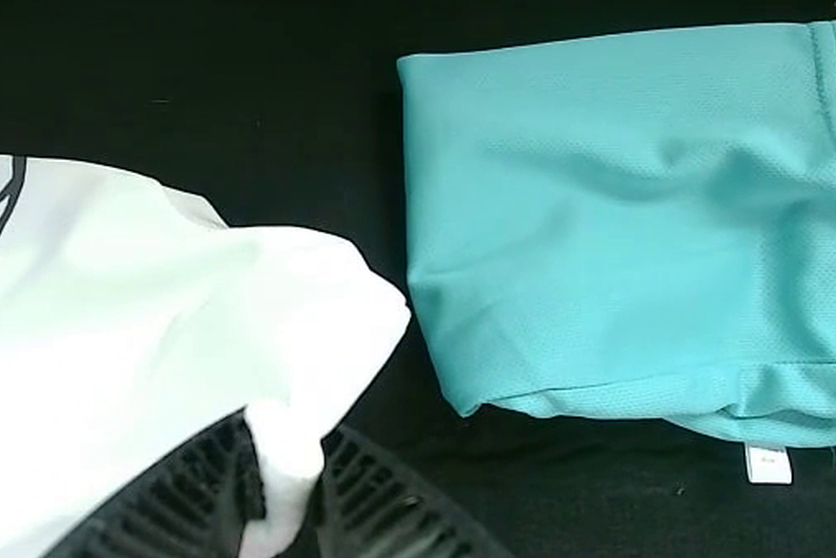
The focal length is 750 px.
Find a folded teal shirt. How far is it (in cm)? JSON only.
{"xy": [614, 211], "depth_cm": 26.2}
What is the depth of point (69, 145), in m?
0.281
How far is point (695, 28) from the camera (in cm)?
26.9
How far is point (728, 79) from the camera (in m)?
0.263
